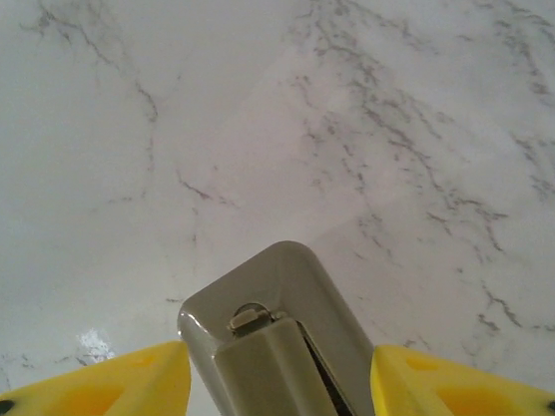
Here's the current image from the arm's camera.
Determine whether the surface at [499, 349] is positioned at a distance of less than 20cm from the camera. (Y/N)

Y.

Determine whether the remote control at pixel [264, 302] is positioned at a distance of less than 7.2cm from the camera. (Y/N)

N.

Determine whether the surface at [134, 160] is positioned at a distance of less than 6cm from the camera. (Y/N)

N.

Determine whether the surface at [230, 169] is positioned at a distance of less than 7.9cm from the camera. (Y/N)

N.

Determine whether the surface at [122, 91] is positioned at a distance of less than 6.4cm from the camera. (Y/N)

N.

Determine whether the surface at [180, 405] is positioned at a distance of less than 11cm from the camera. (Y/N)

Y.

